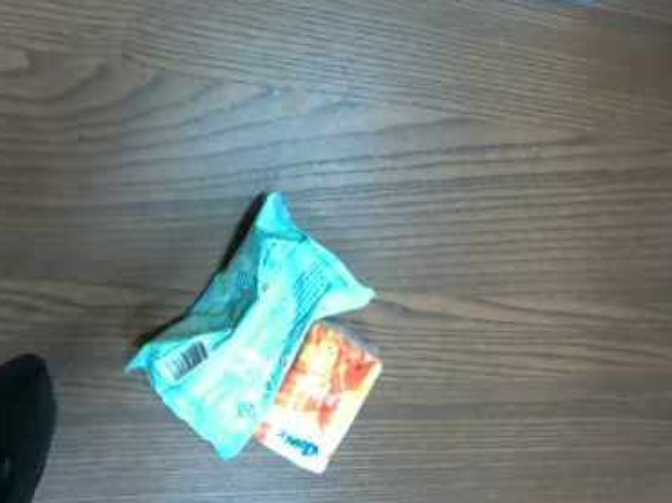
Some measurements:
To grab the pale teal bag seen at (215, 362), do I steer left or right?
left
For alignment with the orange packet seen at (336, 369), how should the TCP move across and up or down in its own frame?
left: 1.1 cm and down: 17.6 cm
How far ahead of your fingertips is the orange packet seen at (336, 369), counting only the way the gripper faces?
18.8 cm
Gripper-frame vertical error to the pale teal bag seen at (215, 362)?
down: 15.7 cm
